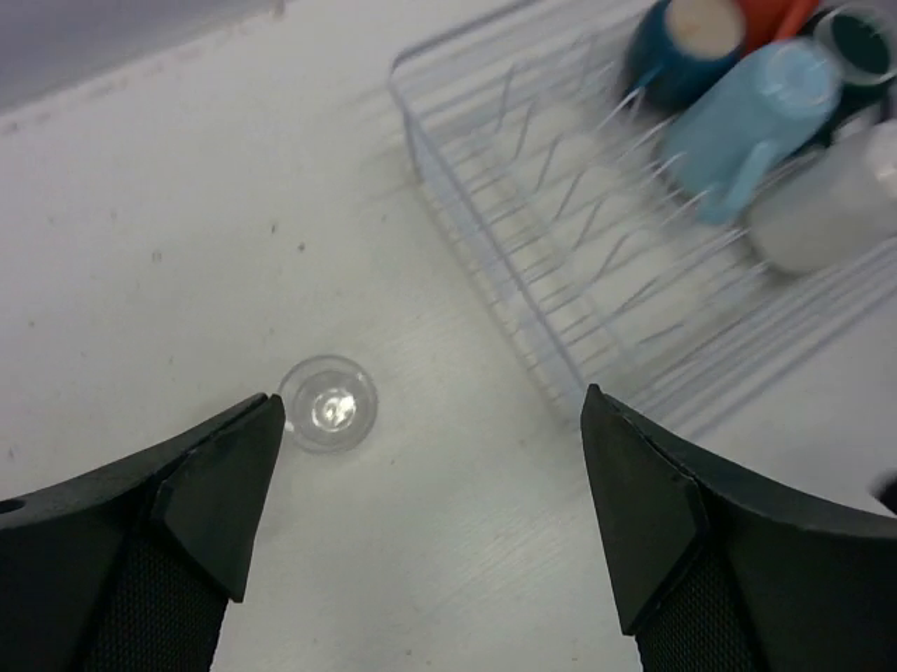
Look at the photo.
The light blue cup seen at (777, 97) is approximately 7.2 cm in width.
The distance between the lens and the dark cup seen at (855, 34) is 41.2 cm.
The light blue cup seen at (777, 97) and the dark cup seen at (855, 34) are 12.8 cm apart.
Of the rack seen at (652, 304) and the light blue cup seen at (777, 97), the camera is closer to the light blue cup.
